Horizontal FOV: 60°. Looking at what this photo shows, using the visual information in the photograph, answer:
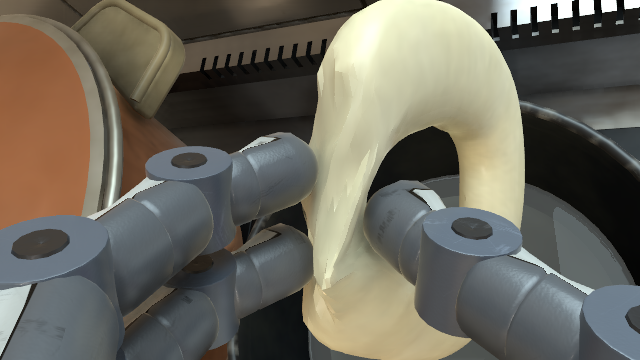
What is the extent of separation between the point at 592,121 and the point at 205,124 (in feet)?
0.93

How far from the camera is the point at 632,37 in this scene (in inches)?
11.38

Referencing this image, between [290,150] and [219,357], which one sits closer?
[290,150]

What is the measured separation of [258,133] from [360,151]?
31.8 cm

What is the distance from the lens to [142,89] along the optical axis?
27.9cm

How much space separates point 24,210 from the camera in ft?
0.72

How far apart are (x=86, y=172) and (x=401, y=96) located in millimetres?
158

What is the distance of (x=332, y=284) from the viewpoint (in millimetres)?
113

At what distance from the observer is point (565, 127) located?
0.760ft

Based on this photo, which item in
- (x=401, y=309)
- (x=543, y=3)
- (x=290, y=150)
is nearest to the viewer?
(x=290, y=150)

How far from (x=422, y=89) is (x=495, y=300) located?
5.3 centimetres

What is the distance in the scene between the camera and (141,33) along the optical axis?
0.30 m

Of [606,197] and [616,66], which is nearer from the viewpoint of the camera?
[606,197]

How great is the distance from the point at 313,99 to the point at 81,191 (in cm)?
20.1

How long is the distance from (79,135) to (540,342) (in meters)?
0.21

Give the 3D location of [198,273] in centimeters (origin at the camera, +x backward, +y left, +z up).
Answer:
(-11.1, 2.4, -1.9)

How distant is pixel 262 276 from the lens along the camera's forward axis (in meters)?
0.12

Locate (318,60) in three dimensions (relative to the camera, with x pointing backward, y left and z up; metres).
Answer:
(-0.340, 0.001, 0.073)

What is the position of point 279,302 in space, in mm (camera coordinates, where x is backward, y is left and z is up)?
(-285, 21, -63)

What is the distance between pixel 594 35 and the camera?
0.29 meters

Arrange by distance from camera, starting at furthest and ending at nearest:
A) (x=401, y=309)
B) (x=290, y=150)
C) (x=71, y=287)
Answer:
(x=401, y=309)
(x=290, y=150)
(x=71, y=287)

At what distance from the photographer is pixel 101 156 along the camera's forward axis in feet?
0.76

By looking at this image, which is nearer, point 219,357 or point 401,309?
point 401,309
